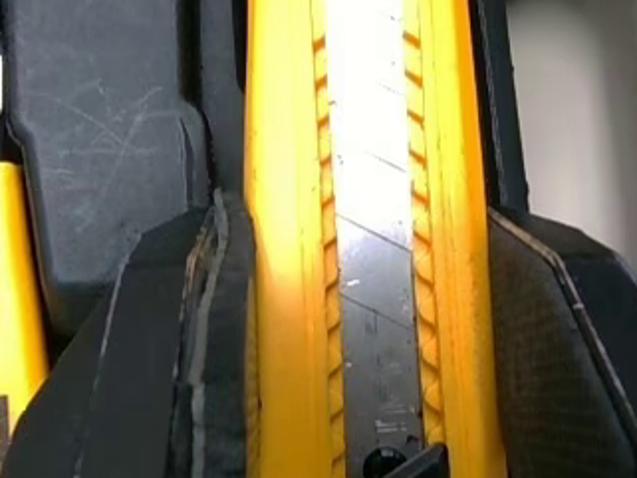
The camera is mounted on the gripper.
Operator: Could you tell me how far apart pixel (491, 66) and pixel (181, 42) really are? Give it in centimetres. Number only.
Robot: 4.4
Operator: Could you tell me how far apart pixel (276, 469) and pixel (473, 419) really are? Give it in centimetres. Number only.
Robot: 2.3
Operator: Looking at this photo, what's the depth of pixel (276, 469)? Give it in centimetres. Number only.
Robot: 8.8
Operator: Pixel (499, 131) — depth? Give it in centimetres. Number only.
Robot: 10.7
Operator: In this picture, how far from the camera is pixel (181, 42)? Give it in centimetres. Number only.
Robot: 11.2
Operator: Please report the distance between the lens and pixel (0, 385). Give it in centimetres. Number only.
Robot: 10.2
